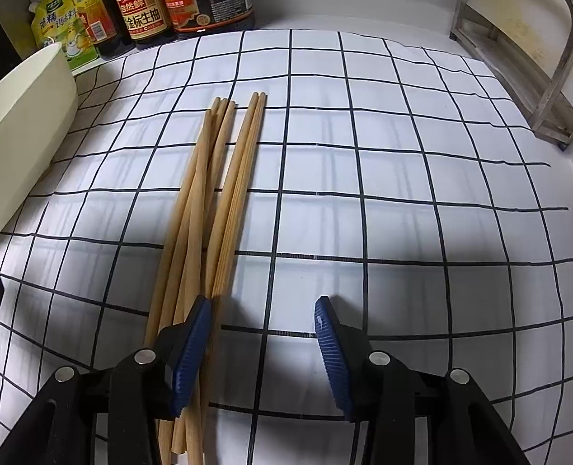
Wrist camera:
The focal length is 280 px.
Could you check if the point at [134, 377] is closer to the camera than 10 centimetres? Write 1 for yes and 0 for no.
1
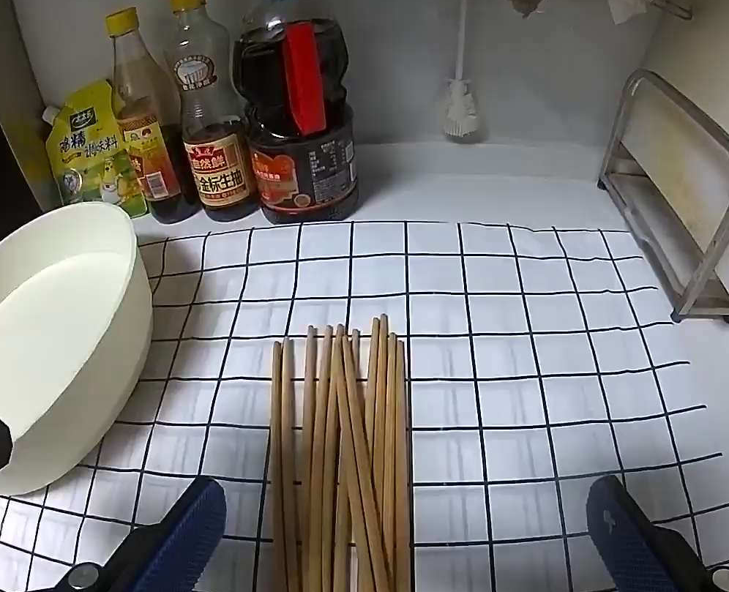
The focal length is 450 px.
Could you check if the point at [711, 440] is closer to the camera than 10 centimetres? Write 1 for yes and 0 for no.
0
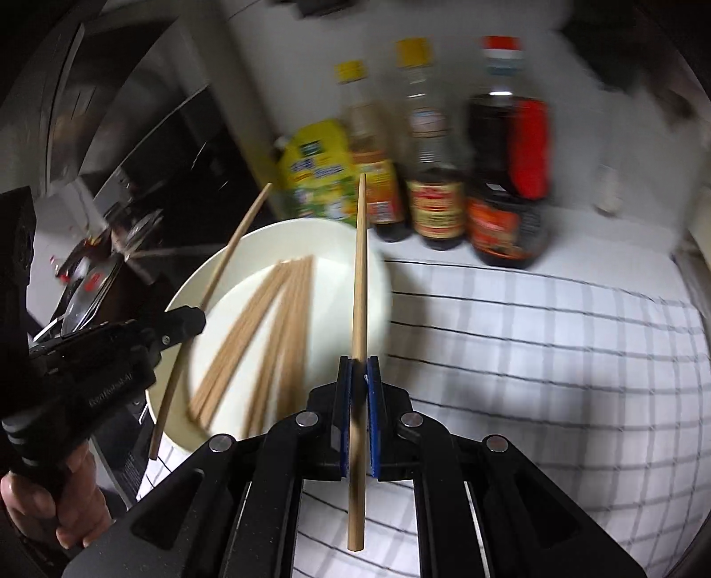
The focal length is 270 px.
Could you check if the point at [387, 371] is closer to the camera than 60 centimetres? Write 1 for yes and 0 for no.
1
